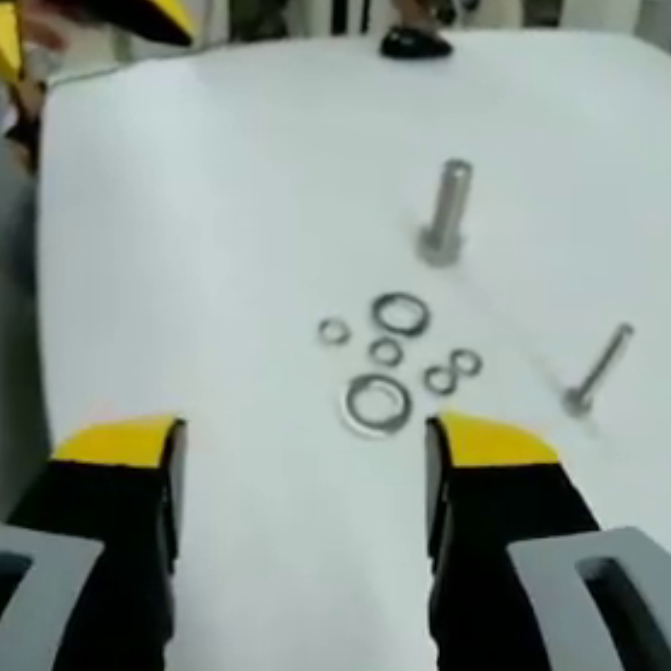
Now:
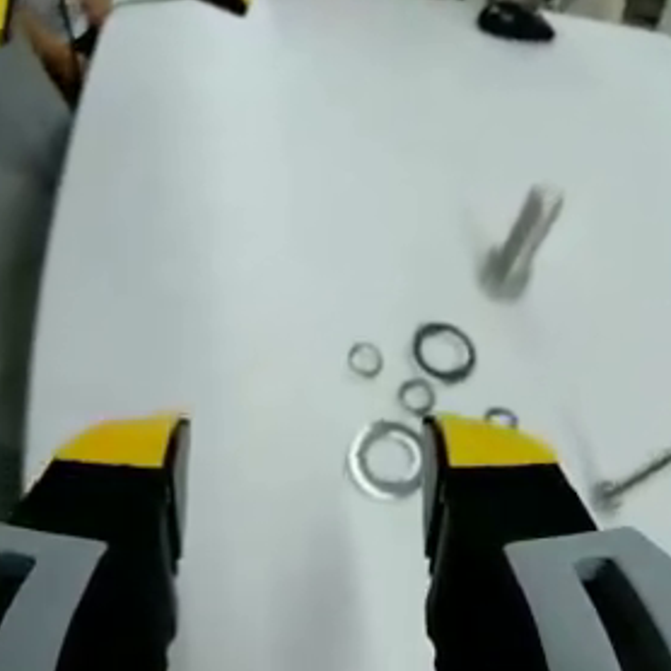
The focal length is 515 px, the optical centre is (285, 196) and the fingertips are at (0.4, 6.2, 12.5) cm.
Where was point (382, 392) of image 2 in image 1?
[354, 353]
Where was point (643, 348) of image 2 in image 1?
[578, 279]
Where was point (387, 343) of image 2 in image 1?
[350, 316]
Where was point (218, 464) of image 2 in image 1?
[213, 455]
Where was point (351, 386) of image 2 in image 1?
[325, 354]
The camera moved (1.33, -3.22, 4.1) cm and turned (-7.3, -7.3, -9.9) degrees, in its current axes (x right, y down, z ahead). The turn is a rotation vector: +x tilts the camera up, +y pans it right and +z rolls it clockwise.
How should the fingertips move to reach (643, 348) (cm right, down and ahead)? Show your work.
Same point in image 1: (578, 279)
Lens distortion: too large to triangulate
Depth ≈ 23.8 cm
Right of the camera ≈ 20.9 cm
Down from the camera ≈ 8.9 cm
From the fingertips = (right, down, depth) − fingertips = (20.9, 8.9, 23.8) − (0.4, 6.2, 12.5) = (20.5, 2.7, 11.3) cm
Would closing now pinch that exact spot? no
